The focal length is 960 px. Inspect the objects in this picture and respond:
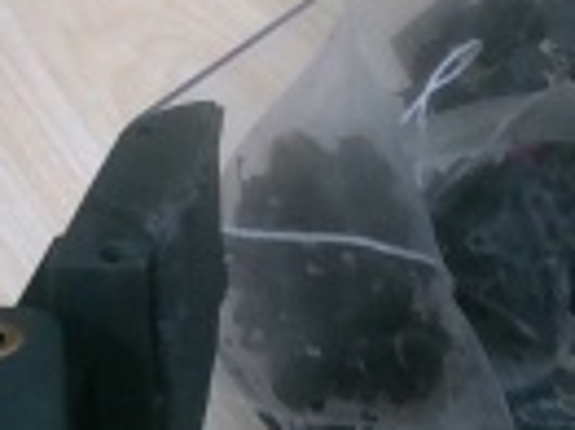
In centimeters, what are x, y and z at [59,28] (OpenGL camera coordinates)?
(-6.2, 5.1, -25.8)

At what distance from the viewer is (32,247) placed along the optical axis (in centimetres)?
21.5

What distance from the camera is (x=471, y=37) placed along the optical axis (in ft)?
0.528

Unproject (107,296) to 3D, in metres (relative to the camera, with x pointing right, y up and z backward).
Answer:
(-0.013, -0.006, -0.072)

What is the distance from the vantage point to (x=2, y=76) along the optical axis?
0.810 ft

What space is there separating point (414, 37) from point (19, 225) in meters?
0.104

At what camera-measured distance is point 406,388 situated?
129mm

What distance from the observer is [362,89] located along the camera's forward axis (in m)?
0.161

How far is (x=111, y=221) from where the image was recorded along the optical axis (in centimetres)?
7.8

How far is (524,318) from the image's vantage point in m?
0.143

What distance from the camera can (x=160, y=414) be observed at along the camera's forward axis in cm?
7.6

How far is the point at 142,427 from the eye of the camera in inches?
2.99

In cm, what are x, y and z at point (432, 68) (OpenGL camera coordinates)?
(2.4, 2.5, -15.8)
